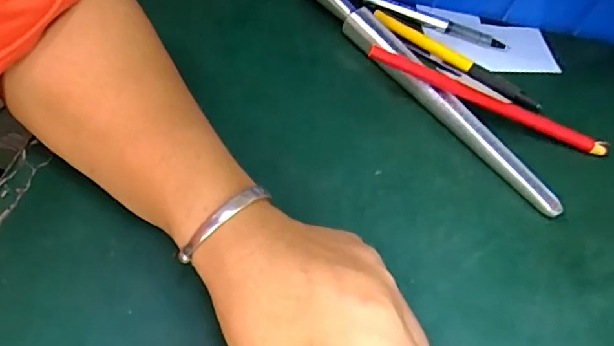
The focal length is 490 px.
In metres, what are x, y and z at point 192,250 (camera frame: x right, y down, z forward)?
(-0.051, 0.034, 0.217)

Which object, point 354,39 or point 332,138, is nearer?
point 332,138

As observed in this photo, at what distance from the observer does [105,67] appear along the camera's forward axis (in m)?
0.234

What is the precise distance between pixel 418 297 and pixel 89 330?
0.169 metres

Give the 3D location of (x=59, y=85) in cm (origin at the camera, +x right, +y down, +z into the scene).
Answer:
(-12.5, -4.4, 23.1)

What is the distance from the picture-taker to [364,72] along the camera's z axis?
14.09 inches

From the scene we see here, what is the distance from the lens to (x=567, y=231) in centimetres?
31.4

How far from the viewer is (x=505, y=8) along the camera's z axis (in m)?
0.393

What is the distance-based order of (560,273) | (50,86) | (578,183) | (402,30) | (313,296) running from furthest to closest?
(402,30), (578,183), (560,273), (50,86), (313,296)

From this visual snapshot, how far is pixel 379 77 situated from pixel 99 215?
211 millimetres

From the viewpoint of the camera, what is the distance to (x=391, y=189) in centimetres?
30.2

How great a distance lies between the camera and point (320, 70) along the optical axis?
0.349 metres

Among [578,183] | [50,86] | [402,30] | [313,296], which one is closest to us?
[313,296]

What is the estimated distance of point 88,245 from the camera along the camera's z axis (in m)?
0.255

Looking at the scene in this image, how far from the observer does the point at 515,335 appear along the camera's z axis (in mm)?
274

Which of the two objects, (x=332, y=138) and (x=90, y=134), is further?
(x=332, y=138)

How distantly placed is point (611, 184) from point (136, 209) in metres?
0.291

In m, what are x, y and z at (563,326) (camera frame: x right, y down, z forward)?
(0.131, 0.079, 0.282)

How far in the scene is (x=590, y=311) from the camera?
29.1 centimetres

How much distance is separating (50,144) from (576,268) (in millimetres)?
303

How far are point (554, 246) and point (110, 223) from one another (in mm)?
254

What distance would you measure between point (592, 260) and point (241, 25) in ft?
0.906

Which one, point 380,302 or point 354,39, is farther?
point 354,39
